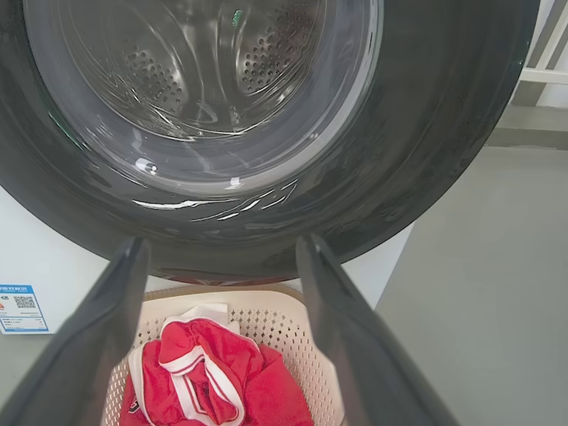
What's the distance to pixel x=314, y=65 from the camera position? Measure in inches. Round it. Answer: 16in
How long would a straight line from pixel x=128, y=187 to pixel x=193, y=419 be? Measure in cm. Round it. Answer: 30cm
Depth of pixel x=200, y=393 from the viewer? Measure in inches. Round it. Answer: 19in
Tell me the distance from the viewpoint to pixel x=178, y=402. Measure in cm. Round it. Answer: 46cm
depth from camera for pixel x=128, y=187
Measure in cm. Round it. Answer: 40cm
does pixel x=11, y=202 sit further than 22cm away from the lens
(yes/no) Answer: Yes
